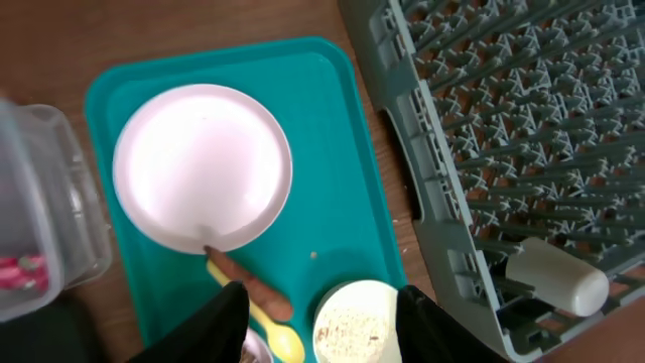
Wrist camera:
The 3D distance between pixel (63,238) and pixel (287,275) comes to 0.233 m.
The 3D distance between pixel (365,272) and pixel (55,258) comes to 0.311 m.
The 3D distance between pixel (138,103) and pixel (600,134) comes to 0.645 m.
